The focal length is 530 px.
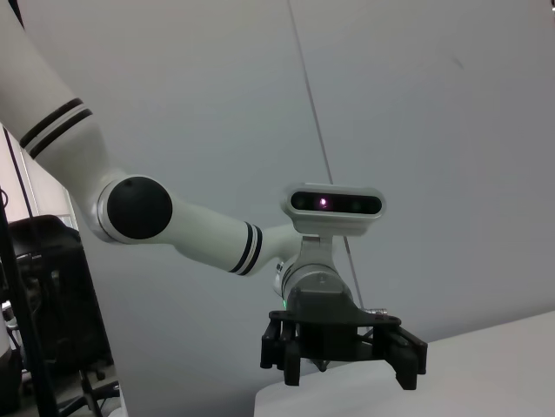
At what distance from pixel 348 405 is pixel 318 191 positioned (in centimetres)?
43.1

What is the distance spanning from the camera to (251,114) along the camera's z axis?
0.900m

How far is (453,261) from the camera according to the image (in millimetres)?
930

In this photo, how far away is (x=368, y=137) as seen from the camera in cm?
91.1

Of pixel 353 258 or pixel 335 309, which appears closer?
pixel 335 309

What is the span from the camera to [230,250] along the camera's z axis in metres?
0.563

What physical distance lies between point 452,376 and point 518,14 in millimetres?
616

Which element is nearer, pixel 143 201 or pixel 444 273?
pixel 143 201

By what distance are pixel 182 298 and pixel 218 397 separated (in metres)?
0.186

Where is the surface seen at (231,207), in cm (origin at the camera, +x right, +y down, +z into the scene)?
(-7.9, -0.2, 90.9)

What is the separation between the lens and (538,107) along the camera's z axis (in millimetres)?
921

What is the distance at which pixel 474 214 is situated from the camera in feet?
3.042

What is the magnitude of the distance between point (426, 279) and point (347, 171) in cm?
23.7

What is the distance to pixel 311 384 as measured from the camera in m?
0.889

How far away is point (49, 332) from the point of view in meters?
2.139

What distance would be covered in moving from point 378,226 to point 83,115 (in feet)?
1.837

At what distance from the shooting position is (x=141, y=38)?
887 mm

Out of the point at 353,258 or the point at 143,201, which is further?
the point at 353,258

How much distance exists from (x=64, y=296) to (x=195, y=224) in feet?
5.914

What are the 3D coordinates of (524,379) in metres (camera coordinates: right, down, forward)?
(0.344, 0.237, 0.734)

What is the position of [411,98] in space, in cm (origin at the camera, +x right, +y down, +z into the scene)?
(23.2, -18.9, 91.0)
